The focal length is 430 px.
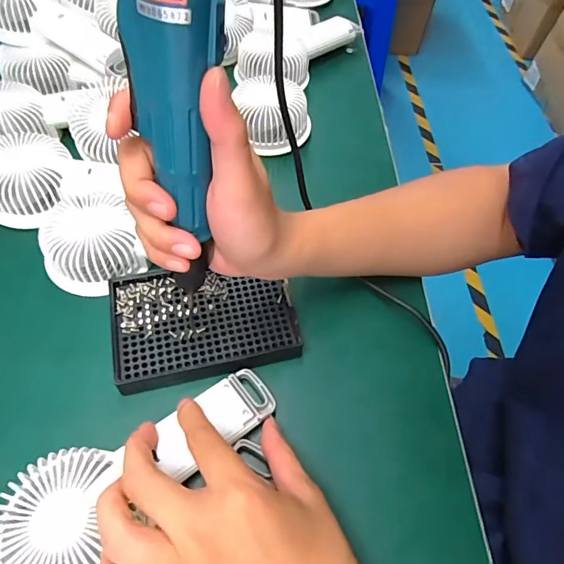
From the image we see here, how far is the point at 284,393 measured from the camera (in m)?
0.321

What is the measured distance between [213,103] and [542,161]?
0.830 feet

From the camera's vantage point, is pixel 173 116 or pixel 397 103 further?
pixel 397 103

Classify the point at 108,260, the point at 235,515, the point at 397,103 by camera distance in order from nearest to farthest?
the point at 235,515 < the point at 108,260 < the point at 397,103

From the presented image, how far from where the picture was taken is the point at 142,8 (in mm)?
176

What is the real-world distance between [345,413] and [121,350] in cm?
17.1

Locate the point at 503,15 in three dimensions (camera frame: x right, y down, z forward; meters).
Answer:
(0.985, -1.185, 1.909)

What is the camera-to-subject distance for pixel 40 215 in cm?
37.8

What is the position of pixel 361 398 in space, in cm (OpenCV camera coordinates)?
(5.9, 8.7, 32.0)

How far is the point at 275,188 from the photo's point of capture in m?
0.473

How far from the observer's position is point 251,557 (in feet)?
0.653

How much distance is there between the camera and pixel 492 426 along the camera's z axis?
378 millimetres

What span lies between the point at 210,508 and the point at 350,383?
0.150m

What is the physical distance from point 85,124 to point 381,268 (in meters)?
0.306

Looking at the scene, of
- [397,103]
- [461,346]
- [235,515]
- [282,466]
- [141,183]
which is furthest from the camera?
[397,103]

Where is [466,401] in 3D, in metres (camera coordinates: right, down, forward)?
(0.178, 0.115, 0.415)

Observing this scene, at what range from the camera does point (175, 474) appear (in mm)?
264

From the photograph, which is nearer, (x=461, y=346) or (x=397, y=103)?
(x=461, y=346)

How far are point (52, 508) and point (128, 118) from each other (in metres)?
0.216

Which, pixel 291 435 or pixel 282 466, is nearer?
pixel 282 466

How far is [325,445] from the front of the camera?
29.8 centimetres

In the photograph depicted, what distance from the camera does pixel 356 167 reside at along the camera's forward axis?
1.514 ft

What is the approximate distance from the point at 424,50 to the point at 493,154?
1.687ft
